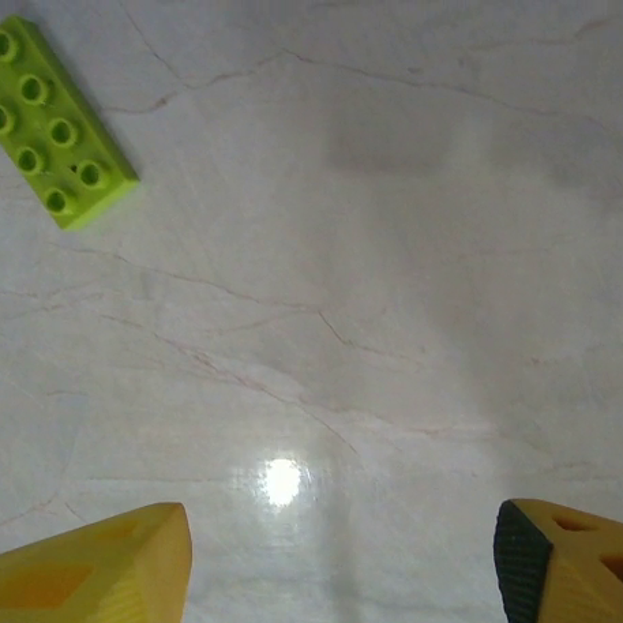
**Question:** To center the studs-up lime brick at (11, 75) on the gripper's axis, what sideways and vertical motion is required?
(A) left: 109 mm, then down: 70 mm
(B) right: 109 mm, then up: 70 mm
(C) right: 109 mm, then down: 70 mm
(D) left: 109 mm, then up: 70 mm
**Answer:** D

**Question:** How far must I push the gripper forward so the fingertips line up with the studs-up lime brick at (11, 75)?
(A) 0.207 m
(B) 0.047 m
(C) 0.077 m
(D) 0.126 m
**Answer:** D

